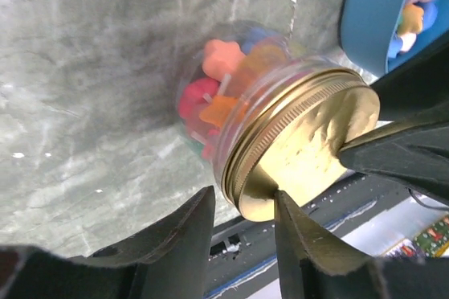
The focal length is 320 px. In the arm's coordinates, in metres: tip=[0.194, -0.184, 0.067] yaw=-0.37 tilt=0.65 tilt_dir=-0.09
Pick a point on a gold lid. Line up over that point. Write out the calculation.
Gold lid: at (286, 151)
Going straight down, the gripper lands at: (243, 195)
Error right in the image ≈ 0.013 m
Error up in the image ≈ 0.030 m
Image right, in the arm's axes = (cos(yaw), sin(yaw)) = (cos(-0.37), sin(-0.37)) = (0.932, -0.362)
Image up, in the arm's axes = (-sin(yaw), cos(yaw)) = (0.362, 0.932)
Move = error right × image right + error up × image up = 0.013 × (0.932, -0.362) + 0.030 × (0.362, 0.932) = (0.023, 0.023) m
New position = tip + move = (0.194, -0.184) + (0.023, 0.023) = (0.217, -0.161) m
Distance to move = √(0.023² + 0.023²) = 0.033 m
Lined up already (within 0.02 m)? 0.033 ≥ 0.02, so no
